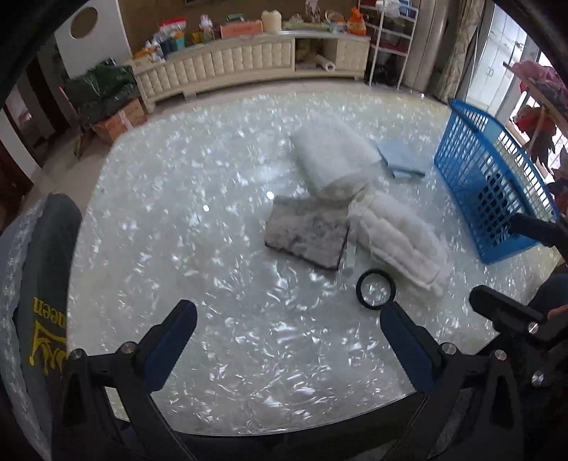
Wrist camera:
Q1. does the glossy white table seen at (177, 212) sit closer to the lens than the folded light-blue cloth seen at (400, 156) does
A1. yes

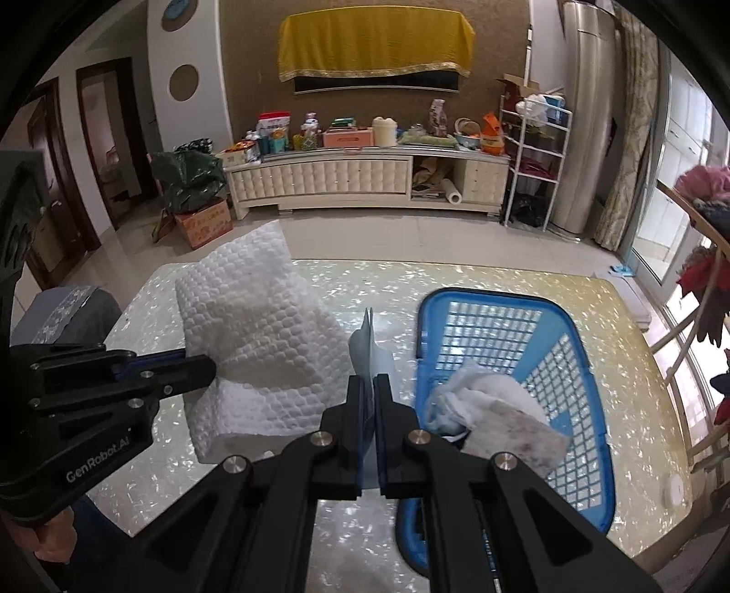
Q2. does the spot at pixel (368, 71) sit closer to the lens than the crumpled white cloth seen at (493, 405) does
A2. no

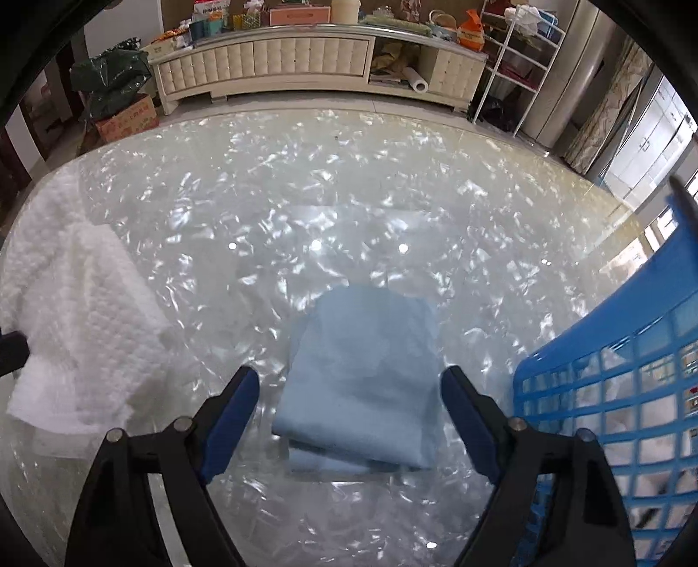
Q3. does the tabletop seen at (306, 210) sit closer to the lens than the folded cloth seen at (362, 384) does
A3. no

